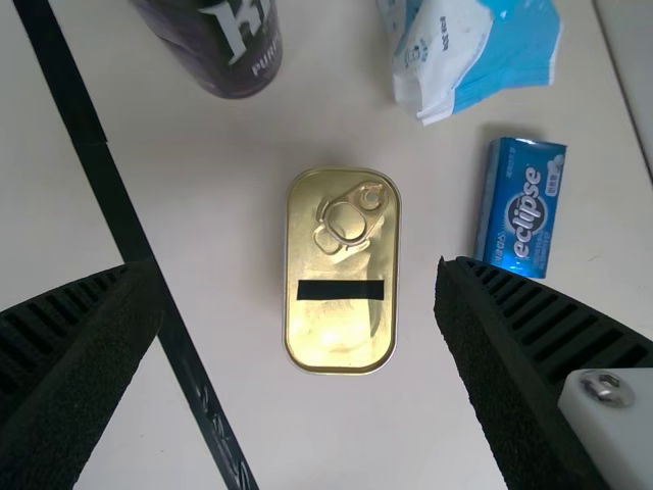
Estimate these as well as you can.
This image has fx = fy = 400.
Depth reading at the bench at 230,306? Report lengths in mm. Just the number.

243

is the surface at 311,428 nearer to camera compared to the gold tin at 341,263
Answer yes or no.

No.

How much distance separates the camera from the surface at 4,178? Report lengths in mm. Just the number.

235

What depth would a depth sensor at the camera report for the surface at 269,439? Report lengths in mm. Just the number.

250

